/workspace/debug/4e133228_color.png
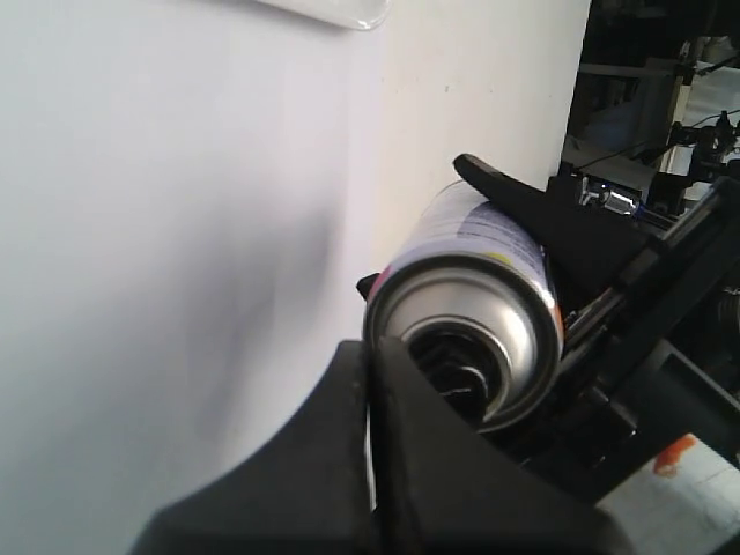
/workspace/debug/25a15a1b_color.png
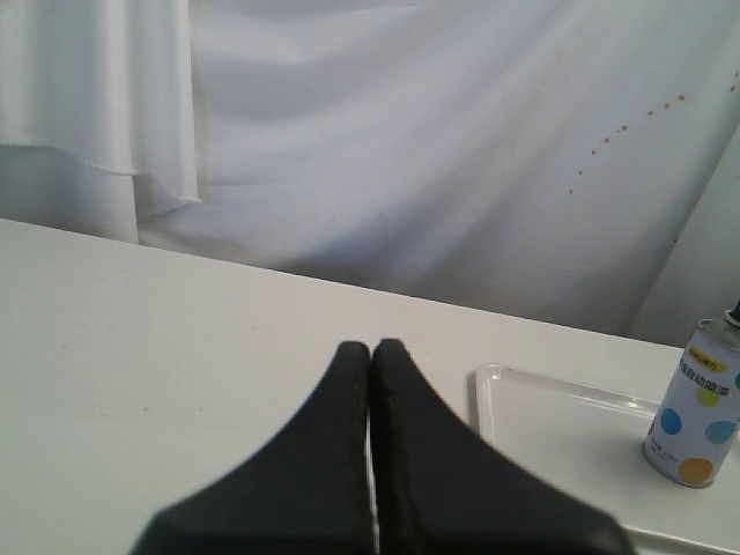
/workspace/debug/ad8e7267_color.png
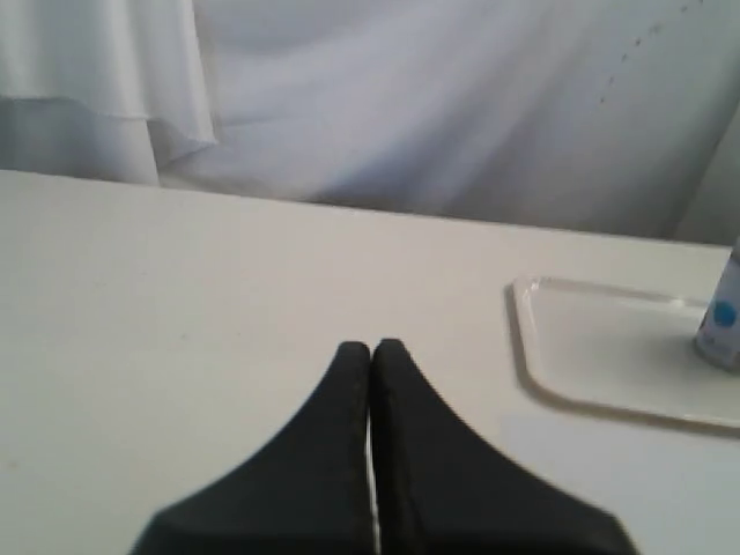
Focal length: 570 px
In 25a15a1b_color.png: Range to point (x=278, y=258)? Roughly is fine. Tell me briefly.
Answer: In camera coordinates, point (x=278, y=258) has a depth of 919 mm.
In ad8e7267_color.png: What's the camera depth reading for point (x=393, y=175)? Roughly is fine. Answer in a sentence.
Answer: The distance from the camera to point (x=393, y=175) comes out to 887 mm.
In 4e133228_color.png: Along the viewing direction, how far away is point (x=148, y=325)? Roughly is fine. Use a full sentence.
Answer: The estimated depth of point (x=148, y=325) from the camera is 209 mm.
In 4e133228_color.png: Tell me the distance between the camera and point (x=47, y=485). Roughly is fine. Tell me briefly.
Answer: Along the camera's viewing axis, point (x=47, y=485) is 189 mm out.
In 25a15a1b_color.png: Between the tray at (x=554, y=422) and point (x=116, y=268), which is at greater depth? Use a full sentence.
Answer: Checking the tray at (x=554, y=422) against point (x=116, y=268), the farther from the camera turns out to be point (x=116, y=268).
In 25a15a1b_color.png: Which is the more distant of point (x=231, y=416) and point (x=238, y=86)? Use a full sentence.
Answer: Of point (x=231, y=416) and point (x=238, y=86), the one sitting further away is point (x=238, y=86).
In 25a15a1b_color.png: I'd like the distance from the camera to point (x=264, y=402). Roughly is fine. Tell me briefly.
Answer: The distance from the camera to point (x=264, y=402) is 494 mm.
